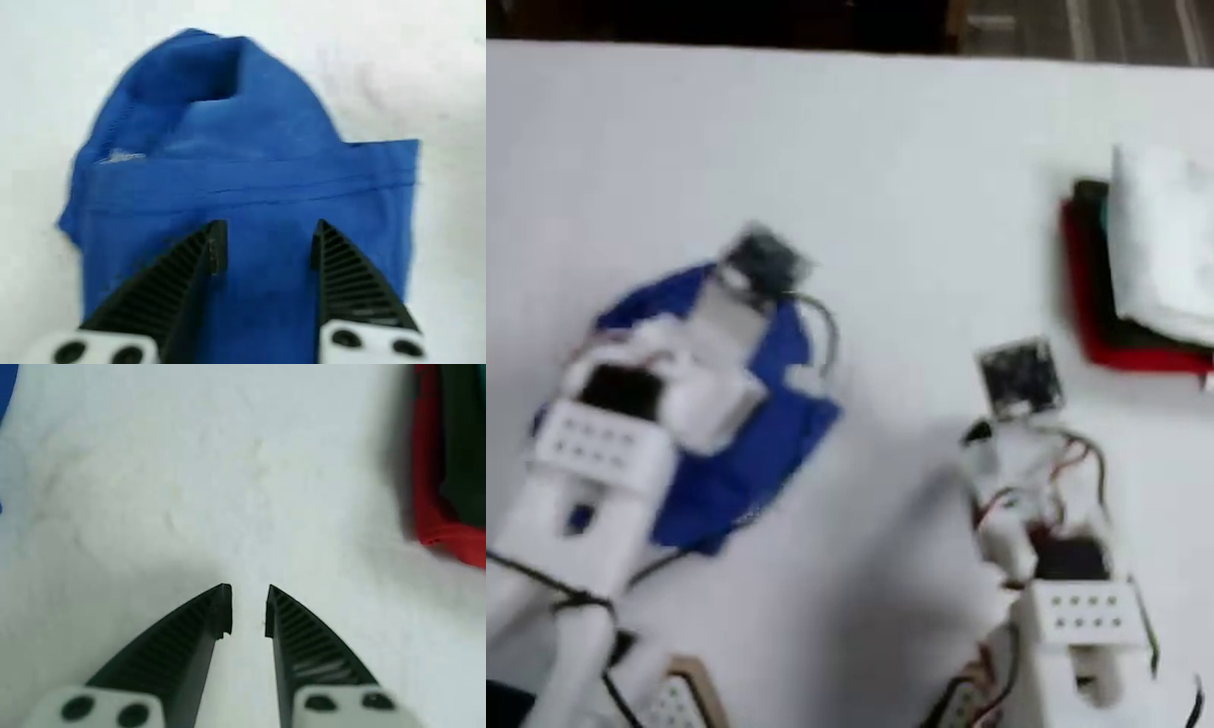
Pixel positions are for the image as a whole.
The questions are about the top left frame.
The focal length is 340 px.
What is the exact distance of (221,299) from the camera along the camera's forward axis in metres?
0.136

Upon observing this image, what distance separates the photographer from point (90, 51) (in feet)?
0.721

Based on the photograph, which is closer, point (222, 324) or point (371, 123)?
point (222, 324)

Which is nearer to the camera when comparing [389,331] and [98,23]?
[389,331]

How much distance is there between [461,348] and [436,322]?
1.7cm

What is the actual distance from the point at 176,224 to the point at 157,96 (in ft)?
0.292

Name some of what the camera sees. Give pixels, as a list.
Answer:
- crumpled blue shirt (251, 152)

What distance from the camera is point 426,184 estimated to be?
175 millimetres

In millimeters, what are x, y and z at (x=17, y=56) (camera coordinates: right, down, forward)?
(-152, -85, 232)

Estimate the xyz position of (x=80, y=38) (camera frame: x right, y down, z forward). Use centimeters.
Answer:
(-10.4, -9.3, 22.2)

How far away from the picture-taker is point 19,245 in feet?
0.737

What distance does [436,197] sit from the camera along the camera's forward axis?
0.174 m

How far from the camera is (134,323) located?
0.275 feet

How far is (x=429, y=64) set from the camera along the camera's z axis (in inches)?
7.00

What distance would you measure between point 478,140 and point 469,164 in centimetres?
1.3

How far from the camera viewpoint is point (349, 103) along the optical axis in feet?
0.608

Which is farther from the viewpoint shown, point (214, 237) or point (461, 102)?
point (461, 102)

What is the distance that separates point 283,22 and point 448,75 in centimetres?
9.2
